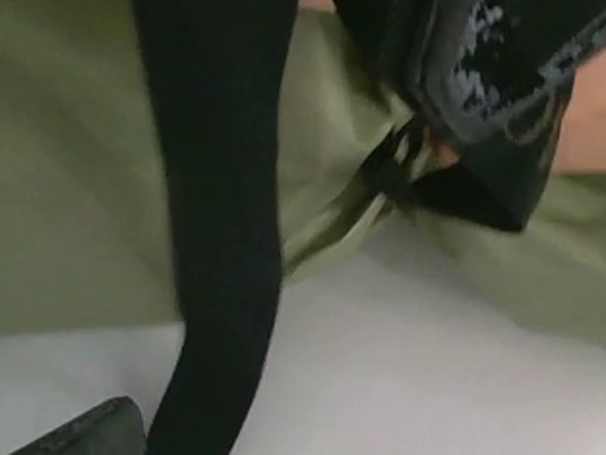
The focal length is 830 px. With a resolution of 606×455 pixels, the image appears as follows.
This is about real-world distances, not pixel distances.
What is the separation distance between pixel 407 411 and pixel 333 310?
40 millimetres

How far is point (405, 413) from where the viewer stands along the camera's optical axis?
263mm

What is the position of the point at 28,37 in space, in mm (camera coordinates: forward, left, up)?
(193, 59, 40)

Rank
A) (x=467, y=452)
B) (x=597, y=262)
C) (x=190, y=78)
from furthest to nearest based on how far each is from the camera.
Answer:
1. (x=467, y=452)
2. (x=597, y=262)
3. (x=190, y=78)

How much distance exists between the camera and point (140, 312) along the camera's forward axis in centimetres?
22.9

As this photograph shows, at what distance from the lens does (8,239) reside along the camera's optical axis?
21.0 cm

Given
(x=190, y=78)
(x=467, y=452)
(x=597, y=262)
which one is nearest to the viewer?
(x=190, y=78)

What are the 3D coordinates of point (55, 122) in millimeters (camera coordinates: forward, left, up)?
(201, 56, 23)

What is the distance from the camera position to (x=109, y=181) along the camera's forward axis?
0.684ft

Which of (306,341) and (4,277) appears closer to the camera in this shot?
(4,277)

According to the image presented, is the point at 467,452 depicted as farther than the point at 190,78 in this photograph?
Yes

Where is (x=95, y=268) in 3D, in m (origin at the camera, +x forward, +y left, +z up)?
(0.220, 0.052, -0.011)

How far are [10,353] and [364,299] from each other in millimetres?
112

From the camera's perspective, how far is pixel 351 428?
26.2 centimetres

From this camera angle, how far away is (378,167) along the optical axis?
23.8cm

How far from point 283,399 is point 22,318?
83mm

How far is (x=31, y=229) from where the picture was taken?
21.1 cm

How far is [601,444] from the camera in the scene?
0.855 feet

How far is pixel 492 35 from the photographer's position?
9.7cm

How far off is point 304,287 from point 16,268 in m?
0.092

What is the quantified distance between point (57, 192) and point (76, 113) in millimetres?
21

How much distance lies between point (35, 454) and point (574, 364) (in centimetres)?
19.6

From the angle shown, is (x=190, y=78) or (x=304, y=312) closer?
(x=190, y=78)
